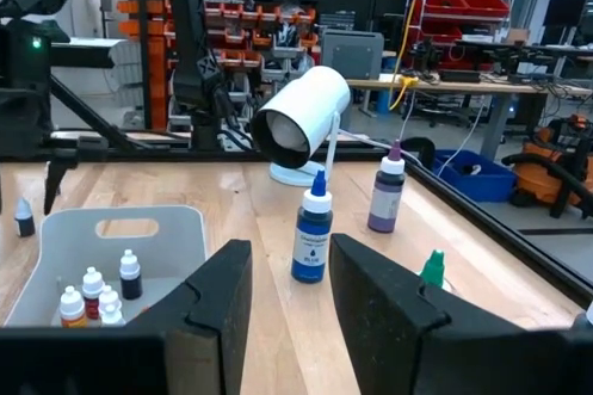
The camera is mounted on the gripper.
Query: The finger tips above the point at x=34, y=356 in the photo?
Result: yes
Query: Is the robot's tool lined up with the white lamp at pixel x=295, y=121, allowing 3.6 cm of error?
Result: no
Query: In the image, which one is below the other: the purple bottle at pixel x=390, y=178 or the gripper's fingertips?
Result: the gripper's fingertips
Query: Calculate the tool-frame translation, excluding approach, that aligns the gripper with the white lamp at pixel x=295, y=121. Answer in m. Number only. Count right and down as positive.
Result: (0.043, 0.050)
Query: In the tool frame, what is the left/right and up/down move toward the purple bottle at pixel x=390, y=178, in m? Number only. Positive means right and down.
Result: (0.147, 0.098)
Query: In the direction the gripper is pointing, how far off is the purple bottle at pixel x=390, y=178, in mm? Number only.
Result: 326
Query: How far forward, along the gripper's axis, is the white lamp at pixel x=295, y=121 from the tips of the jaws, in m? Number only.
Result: 0.416
